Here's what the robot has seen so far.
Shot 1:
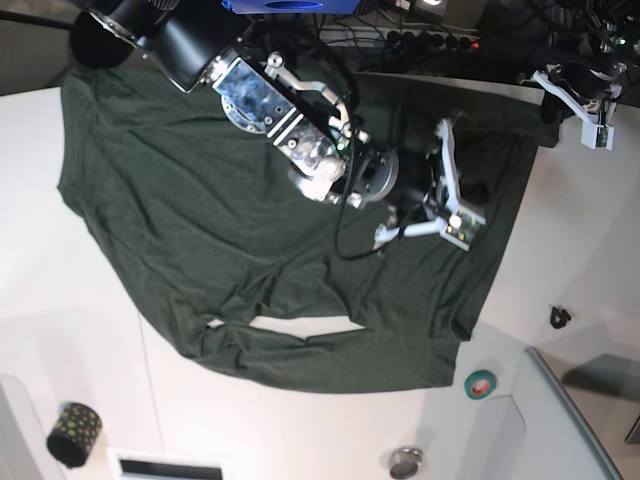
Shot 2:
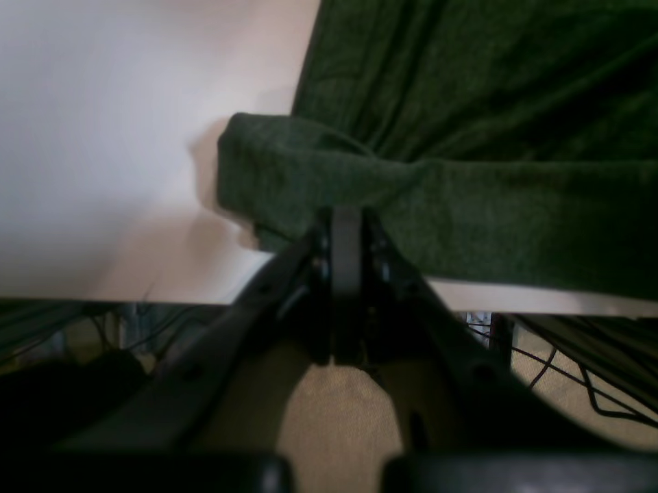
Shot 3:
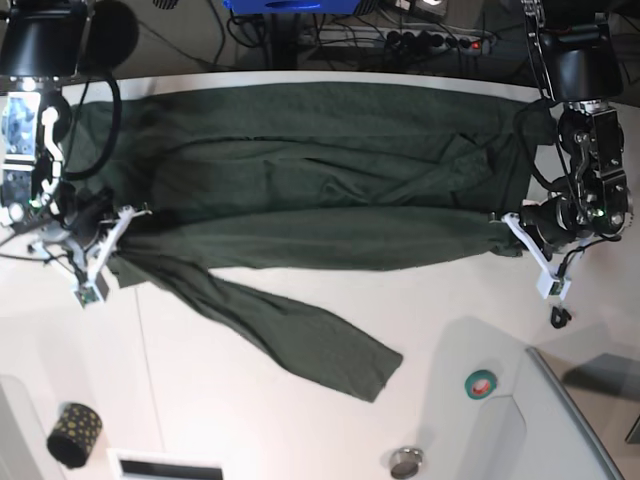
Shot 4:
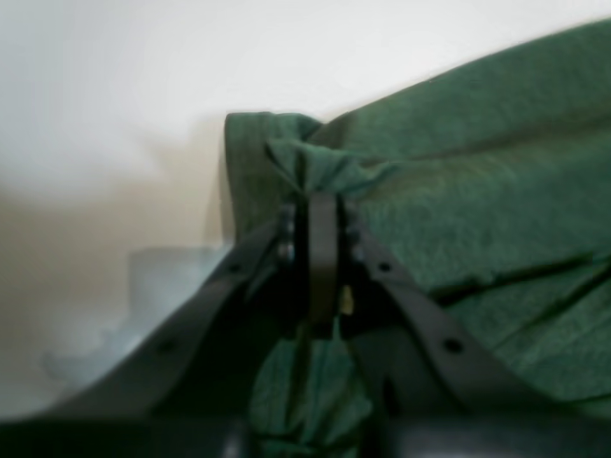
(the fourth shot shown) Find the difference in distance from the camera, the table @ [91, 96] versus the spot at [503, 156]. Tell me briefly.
Around 25 millimetres deeper.
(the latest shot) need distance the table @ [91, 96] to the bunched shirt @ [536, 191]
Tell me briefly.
Estimated: 220 millimetres.
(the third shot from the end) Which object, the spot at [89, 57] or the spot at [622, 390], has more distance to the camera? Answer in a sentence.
My answer is the spot at [622, 390].
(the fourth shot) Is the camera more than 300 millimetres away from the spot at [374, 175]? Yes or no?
No
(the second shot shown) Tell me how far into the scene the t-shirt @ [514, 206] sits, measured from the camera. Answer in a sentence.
Its depth is about 164 millimetres.
